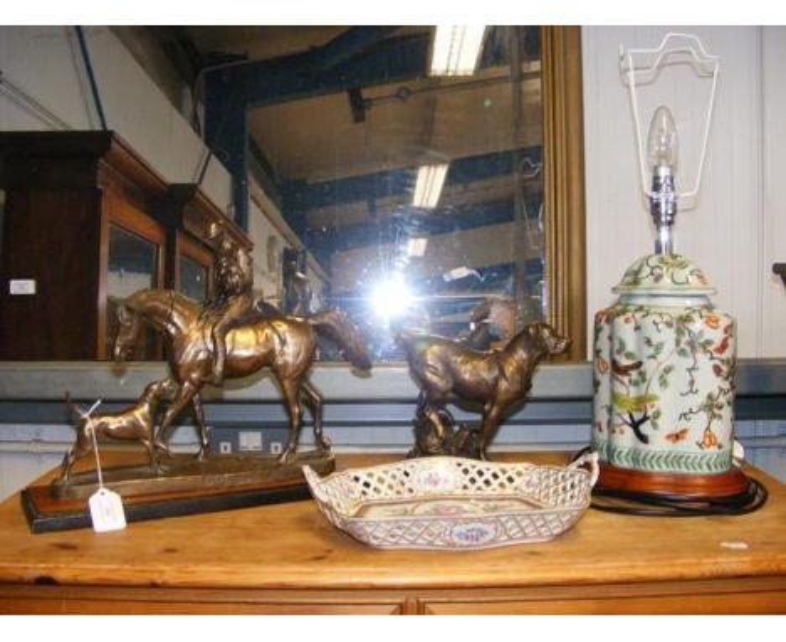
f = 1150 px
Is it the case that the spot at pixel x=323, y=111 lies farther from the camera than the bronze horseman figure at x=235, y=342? Yes.
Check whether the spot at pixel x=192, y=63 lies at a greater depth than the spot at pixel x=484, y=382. Yes.
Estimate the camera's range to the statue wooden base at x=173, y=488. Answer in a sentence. The photo places the statue wooden base at x=173, y=488 at a depth of 4.2 ft.
